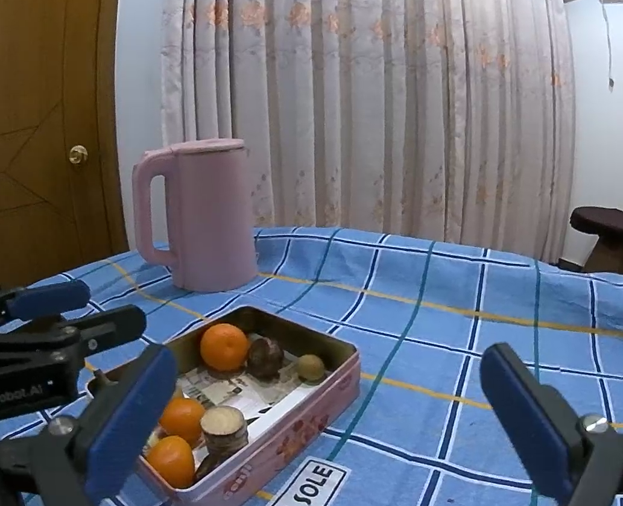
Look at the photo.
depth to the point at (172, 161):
47 centimeters.
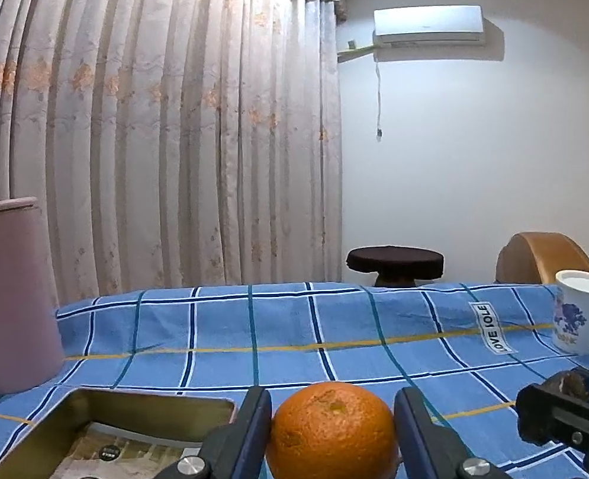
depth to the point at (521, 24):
199 centimeters.
